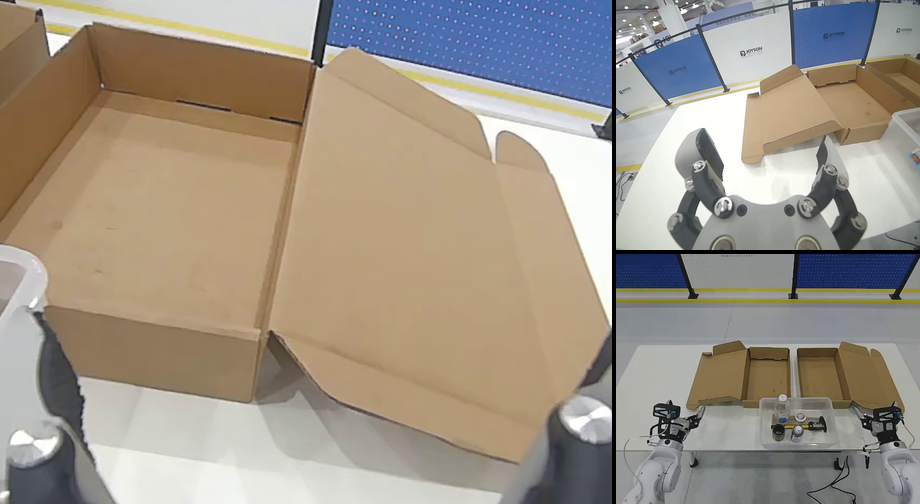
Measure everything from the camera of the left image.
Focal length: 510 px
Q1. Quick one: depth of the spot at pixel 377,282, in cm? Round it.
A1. The spot at pixel 377,282 appears at a camera distance of 32 centimeters.

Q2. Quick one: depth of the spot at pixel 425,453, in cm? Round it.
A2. The spot at pixel 425,453 appears at a camera distance of 30 centimeters.

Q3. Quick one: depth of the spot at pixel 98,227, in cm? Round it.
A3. The spot at pixel 98,227 appears at a camera distance of 39 centimeters.

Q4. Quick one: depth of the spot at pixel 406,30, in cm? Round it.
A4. The spot at pixel 406,30 appears at a camera distance of 231 centimeters.

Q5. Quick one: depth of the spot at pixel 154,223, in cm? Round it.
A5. The spot at pixel 154,223 appears at a camera distance of 40 centimeters.

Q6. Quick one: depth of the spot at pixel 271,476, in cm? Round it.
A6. The spot at pixel 271,476 appears at a camera distance of 27 centimeters.

